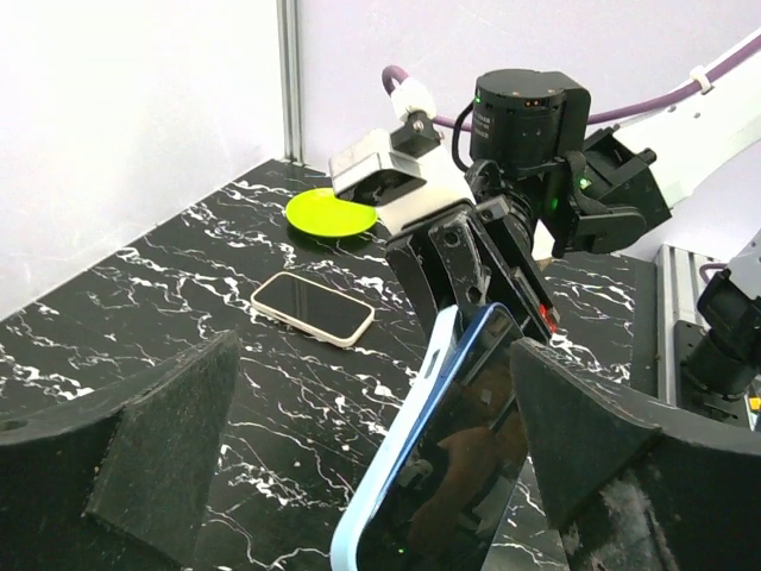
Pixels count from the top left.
Input: Straight-line distance, gripper fingertips to the phone at (318, 309)? Use centimetres. Round it.
Output: approximately 45 cm
